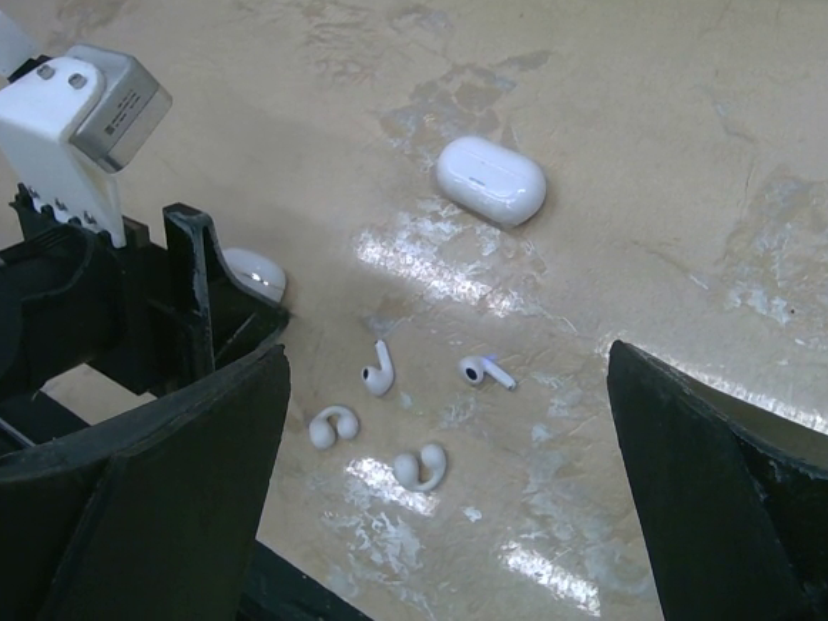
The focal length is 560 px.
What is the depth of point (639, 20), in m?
0.34
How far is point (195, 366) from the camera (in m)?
0.27
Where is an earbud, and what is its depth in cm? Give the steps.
Pixel: (406, 470)
Endpoints: (396, 479), (445, 461)
Apparent size = sqrt((445 - 396)^2 + (479 - 461)^2) = 52 px
Real size: about 2.7 cm
Distance = focal length * real size / apparent size = 560 * 2.7 / 52 = 29.1 cm
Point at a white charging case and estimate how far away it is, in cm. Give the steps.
Pixel: (483, 175)
Endpoints: (440, 154), (540, 204)
Apparent size = sqrt((540 - 440)^2 + (204 - 154)^2) = 112 px
Real size: about 6.5 cm
Distance = focal length * real size / apparent size = 560 * 6.5 / 112 = 32.5 cm
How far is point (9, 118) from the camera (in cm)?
20.9
